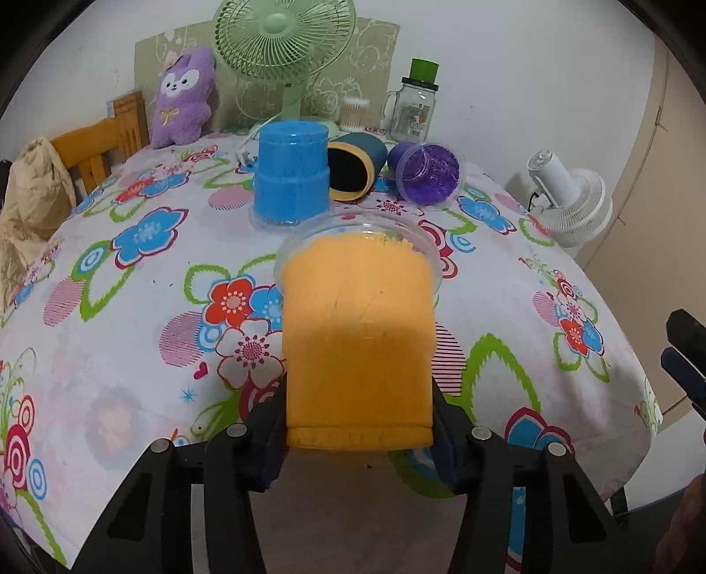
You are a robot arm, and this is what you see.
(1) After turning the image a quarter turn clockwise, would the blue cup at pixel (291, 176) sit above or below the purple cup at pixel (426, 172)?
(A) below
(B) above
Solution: (B)
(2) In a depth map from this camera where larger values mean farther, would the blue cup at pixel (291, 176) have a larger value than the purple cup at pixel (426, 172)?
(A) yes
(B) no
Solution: (B)
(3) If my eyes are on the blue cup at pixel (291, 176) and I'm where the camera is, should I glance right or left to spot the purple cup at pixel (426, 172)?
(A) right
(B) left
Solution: (A)
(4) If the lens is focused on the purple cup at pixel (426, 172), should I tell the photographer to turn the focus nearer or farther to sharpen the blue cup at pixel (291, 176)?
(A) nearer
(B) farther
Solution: (A)
